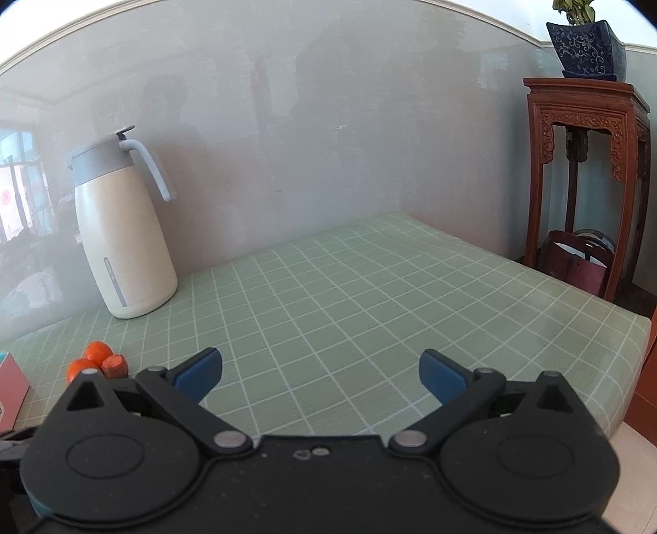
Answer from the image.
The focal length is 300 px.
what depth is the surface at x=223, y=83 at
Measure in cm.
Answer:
41.9 centimeters.
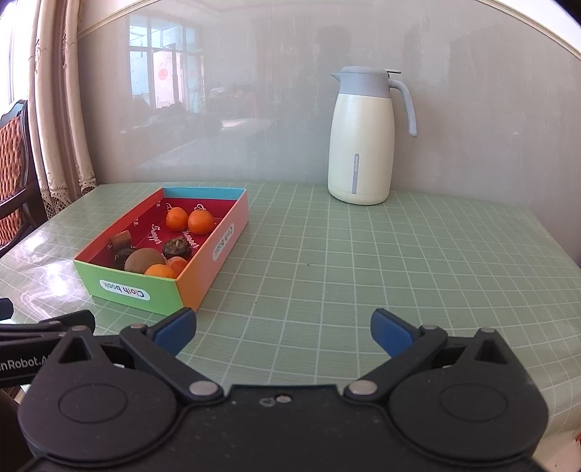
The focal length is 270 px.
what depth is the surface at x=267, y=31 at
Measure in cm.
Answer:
45.0 centimeters.
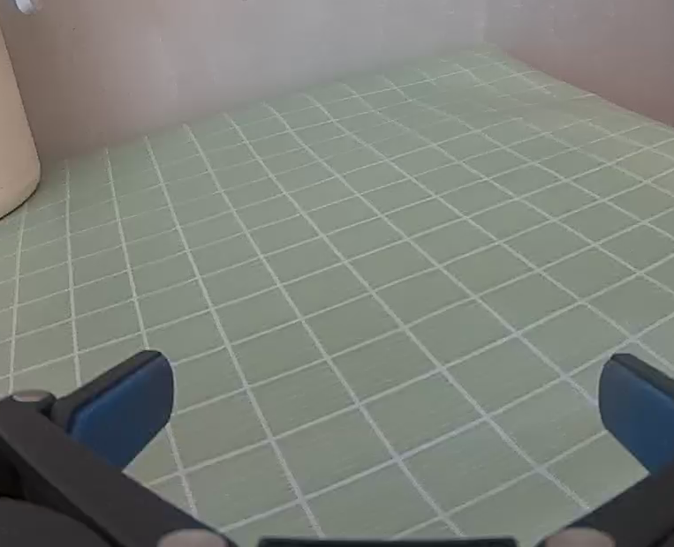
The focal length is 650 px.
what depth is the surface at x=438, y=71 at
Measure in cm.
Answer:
58.6 centimeters.
